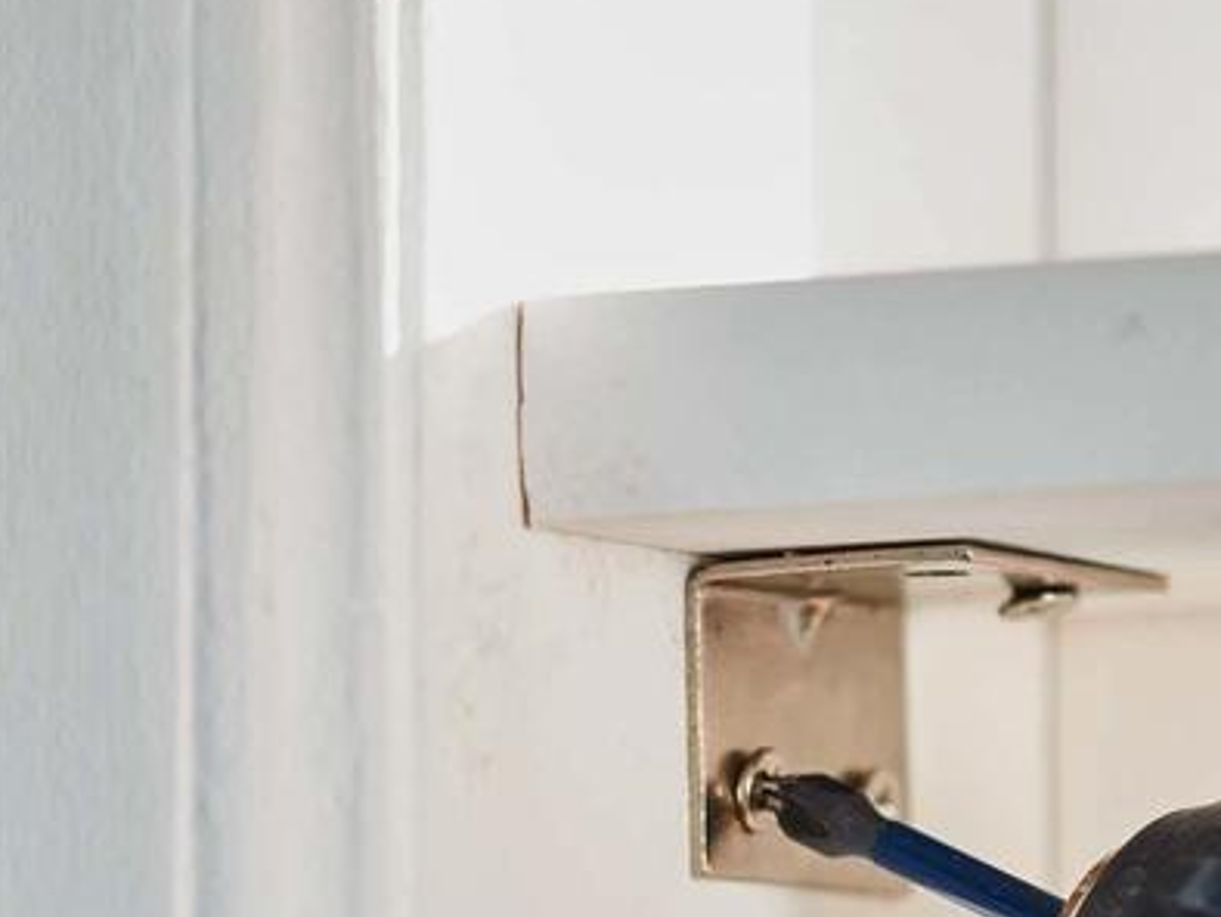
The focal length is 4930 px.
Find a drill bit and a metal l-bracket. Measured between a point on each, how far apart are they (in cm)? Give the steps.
Drill bit: at (900, 850), depth ≈ 55.1 cm
Metal l-bracket: at (828, 680), depth ≈ 57.6 cm
Offset across the image ≈ 2.2 cm
Depth offset = 57.6 − 55.1 = 2.5 cm
Straight-line distance = √(offset across the image² + depth offset²) = √(2.2² + 2.5²) = 3.3 cm
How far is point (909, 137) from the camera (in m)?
0.60
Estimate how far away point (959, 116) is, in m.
0.61
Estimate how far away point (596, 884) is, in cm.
52.5
